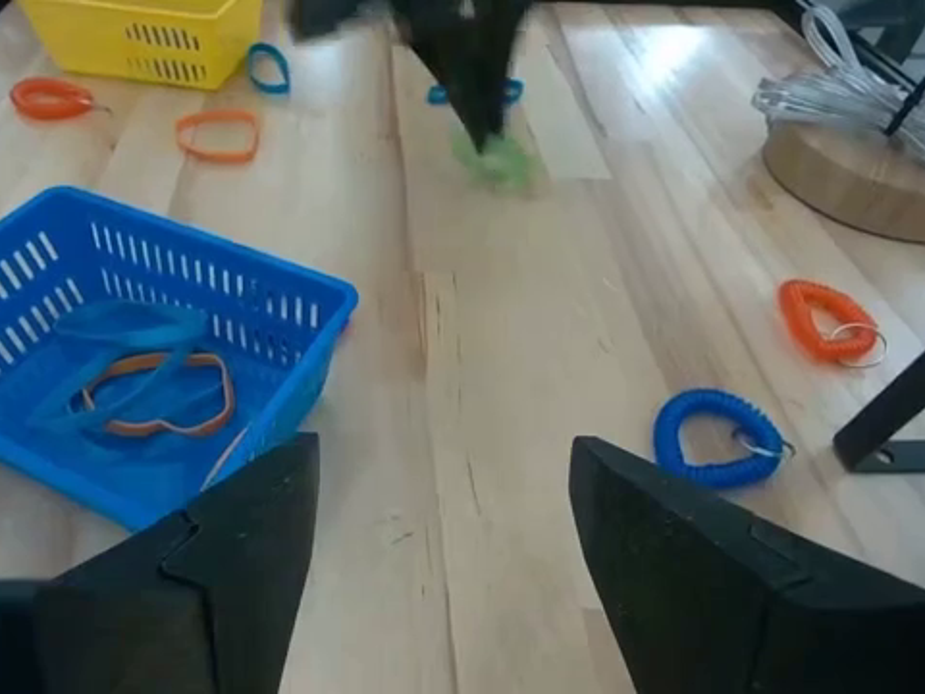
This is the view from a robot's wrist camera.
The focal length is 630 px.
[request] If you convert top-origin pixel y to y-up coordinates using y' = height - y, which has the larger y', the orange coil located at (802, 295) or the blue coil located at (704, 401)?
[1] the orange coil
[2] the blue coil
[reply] 1
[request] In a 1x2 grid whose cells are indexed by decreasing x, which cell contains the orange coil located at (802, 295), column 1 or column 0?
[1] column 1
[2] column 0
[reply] 2
